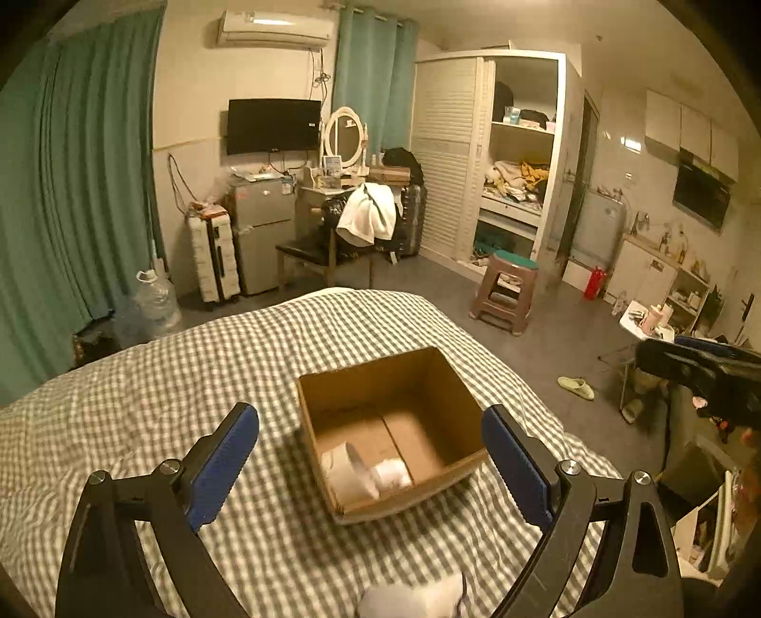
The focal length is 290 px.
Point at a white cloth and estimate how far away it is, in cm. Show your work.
Pixel: (365, 219)
Edges: (345, 205), (395, 225)
Size in pixels = √((395 - 345)² + (225 - 205)²) = 54 px
Real size ≈ 24.5 cm
Distance from the camera = focal length × real size / size in pixels = 290 × 24.5 / 54 = 131.6 cm
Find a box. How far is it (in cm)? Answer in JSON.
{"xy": [405, 406], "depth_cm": 46.3}
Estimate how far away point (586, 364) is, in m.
1.60
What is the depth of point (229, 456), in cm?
8.1
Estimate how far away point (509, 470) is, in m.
0.09
